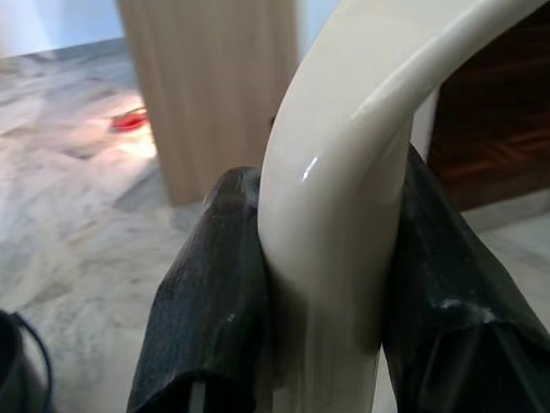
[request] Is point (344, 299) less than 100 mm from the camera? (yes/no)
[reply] Yes.
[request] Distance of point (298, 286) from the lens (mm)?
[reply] 62
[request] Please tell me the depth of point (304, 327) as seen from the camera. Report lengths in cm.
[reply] 6.6
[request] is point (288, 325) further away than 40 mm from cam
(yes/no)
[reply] Yes.
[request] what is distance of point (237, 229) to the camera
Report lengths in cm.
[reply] 6.4
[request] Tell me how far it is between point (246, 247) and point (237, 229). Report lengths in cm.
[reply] 0.4
